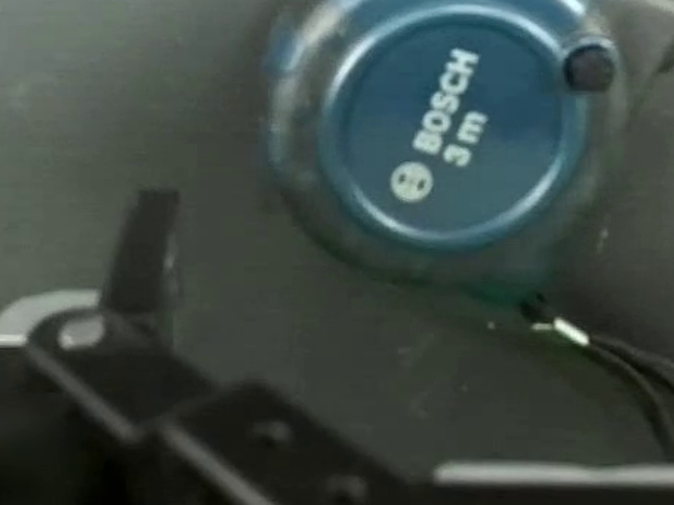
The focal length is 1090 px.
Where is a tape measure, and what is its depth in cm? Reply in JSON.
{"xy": [468, 51], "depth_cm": 17.3}
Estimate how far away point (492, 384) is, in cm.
22.7
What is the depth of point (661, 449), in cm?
23.2
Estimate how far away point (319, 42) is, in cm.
17.6
